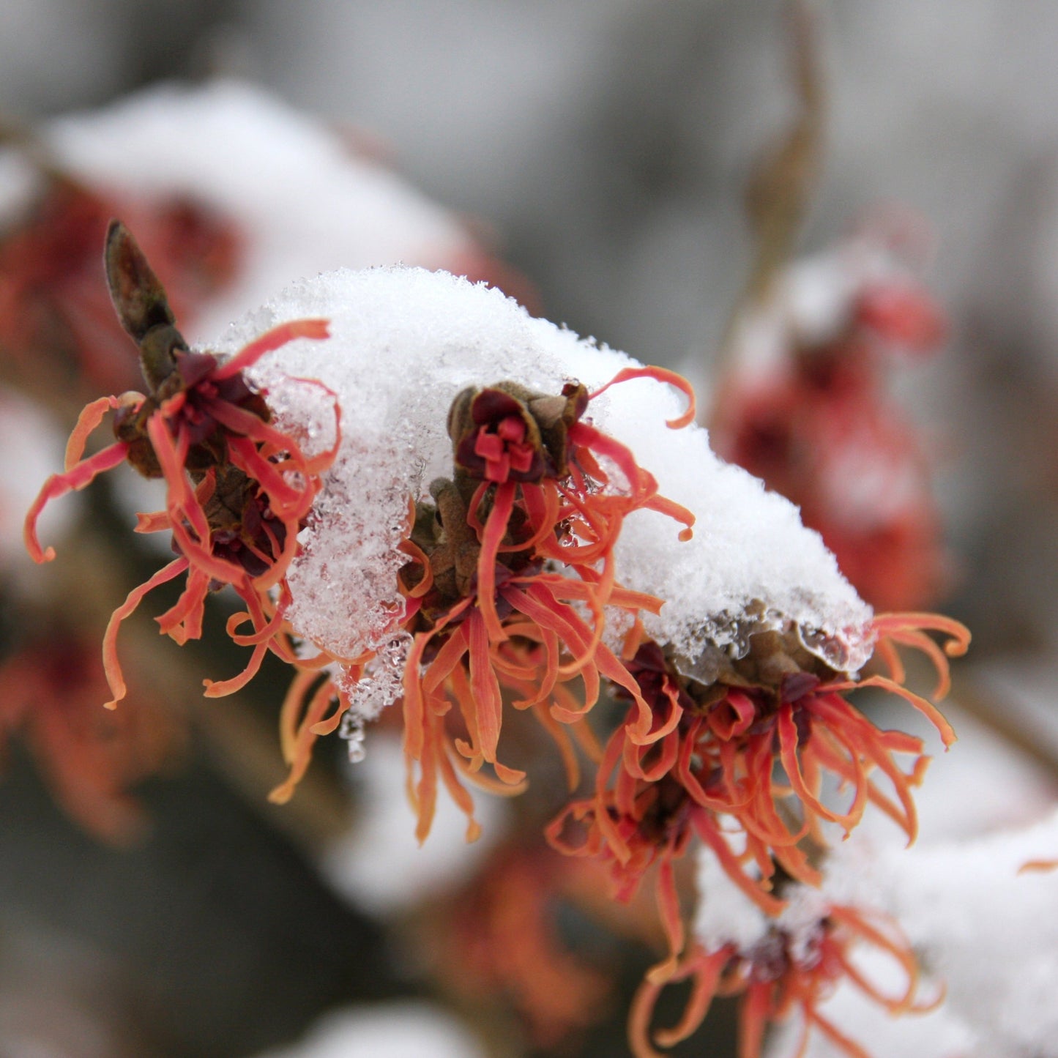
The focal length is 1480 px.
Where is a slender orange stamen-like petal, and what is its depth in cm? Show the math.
Location: (490, 558)
Endpoints: (490, 640), (501, 484)
Span in pixels = sqrt((501 - 490)^2 + (640 - 484)^2) = 156 px
Actual span: about 1.1 cm
Depth = focal length * actual span / span in pixels = 1480 * 1.1 / 156 = 10.4 cm
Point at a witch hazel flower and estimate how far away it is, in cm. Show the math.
Location: (199, 471)
Endpoints: (123, 225), (241, 682)
Span in pixels = sqrt((241 - 123)^2 + (682 - 225)^2) = 472 px
Actual span: about 3.3 cm
Depth = focal length * actual span / span in pixels = 1480 * 3.3 / 472 = 10.3 cm
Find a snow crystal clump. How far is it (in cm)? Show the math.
Location: (414, 447)
Endpoints: (213, 347), (869, 611)
Span in pixels = sqrt((869 - 213)^2 + (611 - 347)^2) = 707 px
Actual span: about 5.3 cm
Depth = focal length * actual span / span in pixels = 1480 * 5.3 / 707 = 11.1 cm
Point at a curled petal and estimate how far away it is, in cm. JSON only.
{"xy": [64, 487], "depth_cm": 10.4}
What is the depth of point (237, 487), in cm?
10.7
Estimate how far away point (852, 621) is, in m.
0.117
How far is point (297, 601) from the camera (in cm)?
11.1
